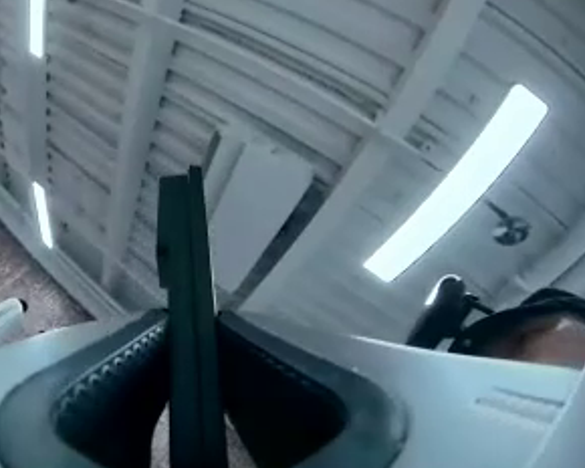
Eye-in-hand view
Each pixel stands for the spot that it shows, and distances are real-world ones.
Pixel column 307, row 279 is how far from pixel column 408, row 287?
about 2.8ft
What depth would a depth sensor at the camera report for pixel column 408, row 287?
about 8.6ft
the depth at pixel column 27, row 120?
about 8.3ft
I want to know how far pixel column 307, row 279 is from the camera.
about 9.5ft
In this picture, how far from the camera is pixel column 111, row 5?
about 5.9ft
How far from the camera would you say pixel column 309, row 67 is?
about 6.0ft
